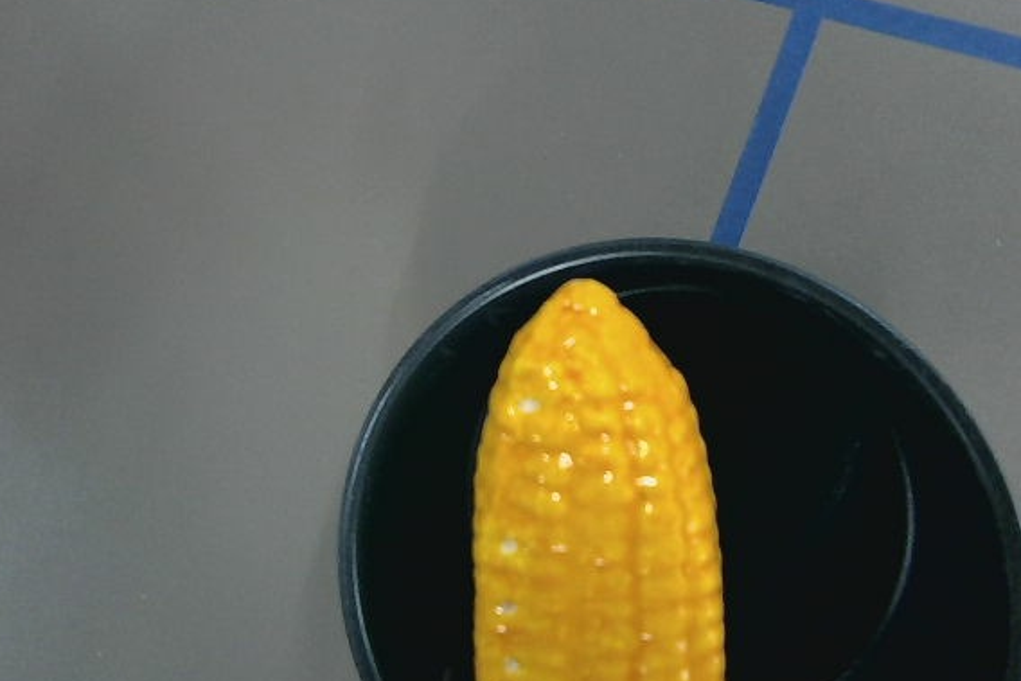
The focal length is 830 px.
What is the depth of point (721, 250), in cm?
21.1
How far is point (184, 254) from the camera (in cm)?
35.0
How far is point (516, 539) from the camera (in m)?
0.187
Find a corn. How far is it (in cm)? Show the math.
Position in the image: (595, 512)
Edge pixels: (475, 485), (710, 485)
Size in the image = 710 - 475 = 235 px
Real size ≈ 5.5 cm
Distance from the camera = focal length × real size / size in the image = 830 × 5.5 / 235 = 19.4 cm
